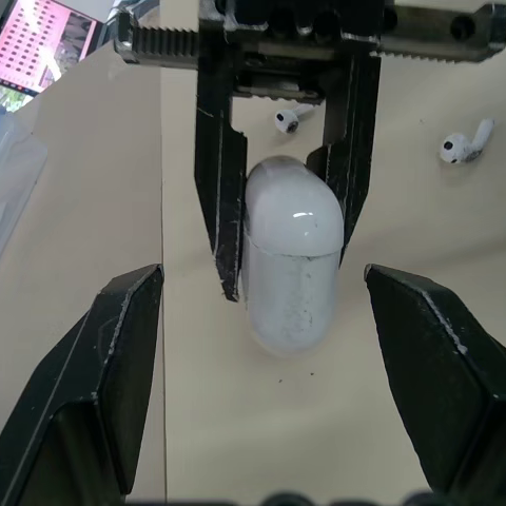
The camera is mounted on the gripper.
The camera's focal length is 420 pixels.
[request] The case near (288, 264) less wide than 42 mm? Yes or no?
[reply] Yes
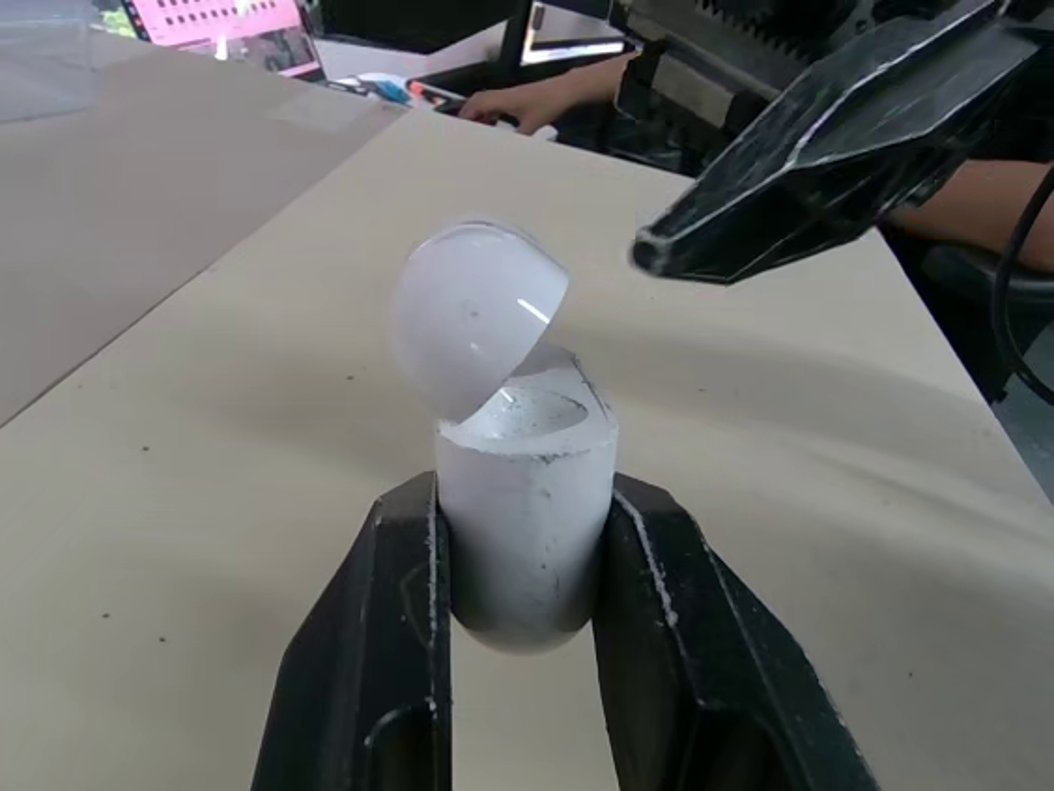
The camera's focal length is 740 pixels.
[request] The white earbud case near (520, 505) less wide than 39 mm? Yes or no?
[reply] Yes
